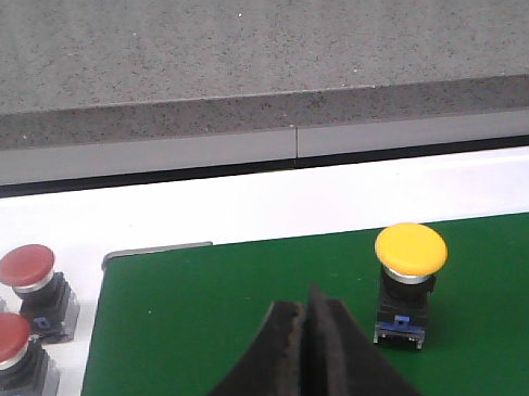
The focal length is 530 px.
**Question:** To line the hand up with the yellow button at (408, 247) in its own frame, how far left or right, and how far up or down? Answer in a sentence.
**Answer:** Move the gripper 6.1 cm to the right and 5.1 cm down.

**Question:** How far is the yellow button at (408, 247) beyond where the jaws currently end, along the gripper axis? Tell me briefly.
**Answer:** 17.6 cm or so.

